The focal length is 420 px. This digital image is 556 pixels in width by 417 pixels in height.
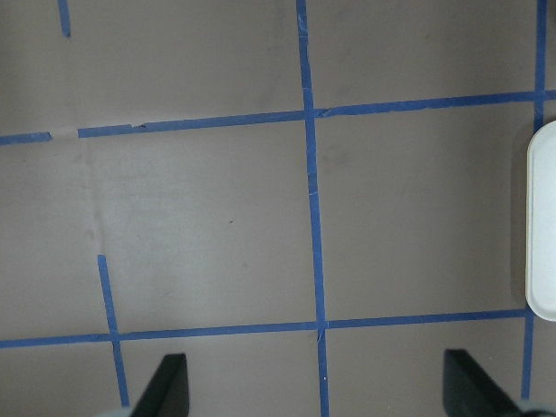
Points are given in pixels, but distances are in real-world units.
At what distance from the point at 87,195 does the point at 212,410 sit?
0.982 ft

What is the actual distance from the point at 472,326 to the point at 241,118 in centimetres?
35.4

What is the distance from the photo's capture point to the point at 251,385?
0.512m

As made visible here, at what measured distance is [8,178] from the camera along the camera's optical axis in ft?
1.546

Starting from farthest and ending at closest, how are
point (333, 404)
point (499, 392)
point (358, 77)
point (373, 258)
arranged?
point (333, 404)
point (373, 258)
point (358, 77)
point (499, 392)

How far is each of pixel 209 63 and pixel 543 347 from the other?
1.624ft

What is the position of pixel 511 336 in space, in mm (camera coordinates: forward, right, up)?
(485, 271, -149)

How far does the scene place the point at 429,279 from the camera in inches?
18.72

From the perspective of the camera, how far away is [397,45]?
42.7 cm

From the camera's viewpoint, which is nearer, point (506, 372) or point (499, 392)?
point (499, 392)

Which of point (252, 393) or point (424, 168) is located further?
point (252, 393)

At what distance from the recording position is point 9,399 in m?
0.531

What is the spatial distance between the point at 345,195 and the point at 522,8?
0.255 m

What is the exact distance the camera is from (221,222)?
18.58 inches

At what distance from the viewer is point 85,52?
44.0 cm

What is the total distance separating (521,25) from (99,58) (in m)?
0.432

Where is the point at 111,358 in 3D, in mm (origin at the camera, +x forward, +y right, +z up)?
(512, -202, -182)

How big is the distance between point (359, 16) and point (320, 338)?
13.97 inches

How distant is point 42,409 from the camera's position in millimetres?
532

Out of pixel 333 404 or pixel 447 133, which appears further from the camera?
pixel 333 404

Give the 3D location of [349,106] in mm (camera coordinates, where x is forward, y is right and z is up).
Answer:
(441, 74, 107)

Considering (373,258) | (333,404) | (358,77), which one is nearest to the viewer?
(358,77)

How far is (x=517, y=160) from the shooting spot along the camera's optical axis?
1.459ft
